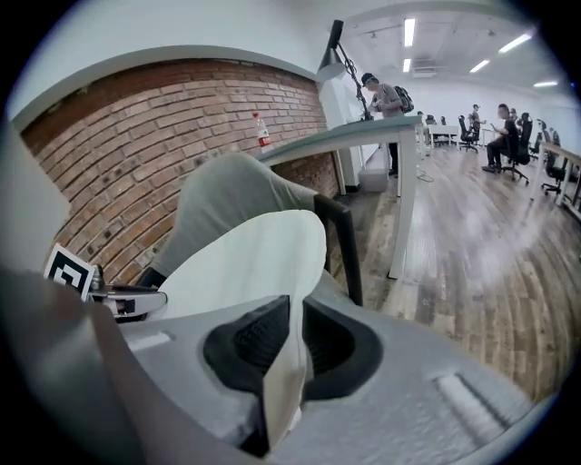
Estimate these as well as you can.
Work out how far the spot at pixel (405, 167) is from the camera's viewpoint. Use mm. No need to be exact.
Looking through the camera, the spot at pixel (405, 167) is about 352mm away.
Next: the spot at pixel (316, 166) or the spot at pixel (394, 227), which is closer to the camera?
The nearer to the camera, of the spot at pixel (316, 166) and the spot at pixel (394, 227), is the spot at pixel (394, 227).
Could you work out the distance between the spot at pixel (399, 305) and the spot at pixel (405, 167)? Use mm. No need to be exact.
The direct distance between the spot at pixel (399, 305) and the spot at pixel (405, 167) works out to 627mm.
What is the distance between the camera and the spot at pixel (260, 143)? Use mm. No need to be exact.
From the viewpoint of this photo, the spot at pixel (260, 143) is 678mm away.
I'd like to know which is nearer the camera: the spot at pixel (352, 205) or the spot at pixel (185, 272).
Looking at the spot at pixel (352, 205) and the spot at pixel (185, 272), what sits nearer the lens is the spot at pixel (185, 272).
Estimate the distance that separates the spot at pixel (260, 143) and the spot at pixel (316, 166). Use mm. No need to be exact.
The distance of the spot at pixel (260, 143) from the spot at pixel (316, 166) is about 716mm.
